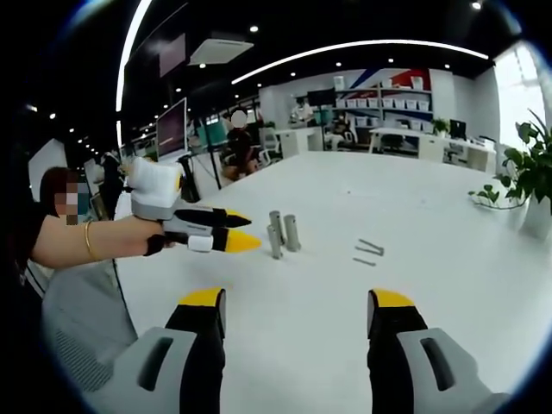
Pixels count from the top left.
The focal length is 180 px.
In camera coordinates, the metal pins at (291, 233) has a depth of 12.2 inches.
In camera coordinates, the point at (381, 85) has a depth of 148.0 inches.
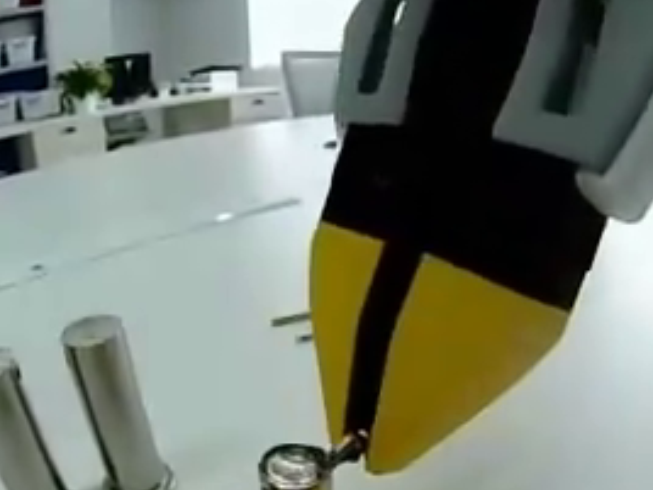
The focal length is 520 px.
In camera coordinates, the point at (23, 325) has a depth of 10.9 inches.
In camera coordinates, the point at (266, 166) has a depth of 26.7 inches.
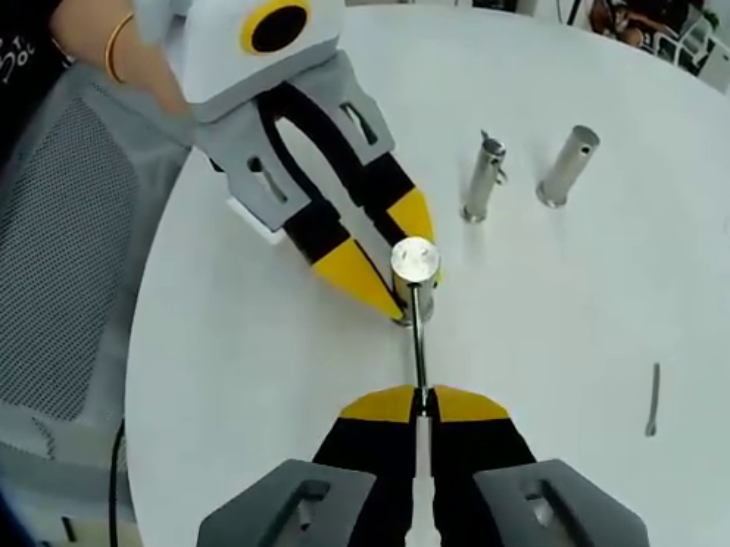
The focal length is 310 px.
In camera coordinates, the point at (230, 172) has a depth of 4.8 inches.
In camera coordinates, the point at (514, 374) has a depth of 6.2 inches.
